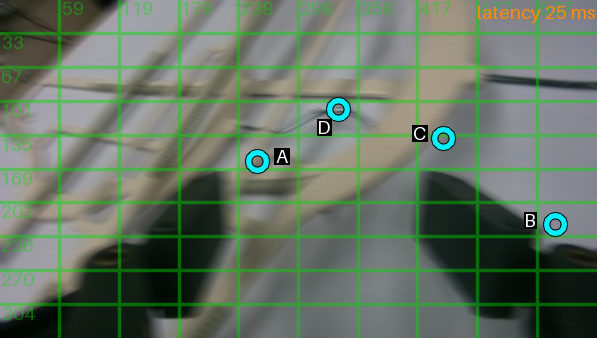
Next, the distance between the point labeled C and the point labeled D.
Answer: 2.1in
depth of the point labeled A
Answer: 6.2in
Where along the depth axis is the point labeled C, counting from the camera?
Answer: 5.1in
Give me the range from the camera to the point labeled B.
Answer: 3.9in
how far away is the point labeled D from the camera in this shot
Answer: 6.3in
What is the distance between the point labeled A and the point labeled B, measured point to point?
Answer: 4.8in
